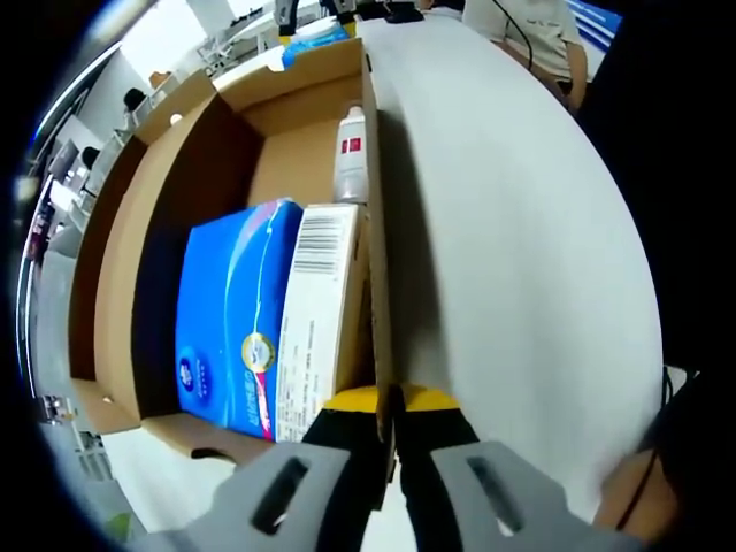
distance from the small white bottle near x=351, y=155 to the blue tissue pack near x=237, y=321 is roughly 13.3 centimeters
The blue tissue pack near x=237, y=321 sits 10.9 centimeters from the camera.
Measured from the camera, the farther of the spot at pixel x=427, y=283 and the spot at pixel x=451, y=105 is the spot at pixel x=451, y=105.
From where the picture was taken, the small white bottle near x=351, y=155 is about 15.8 centimeters away.
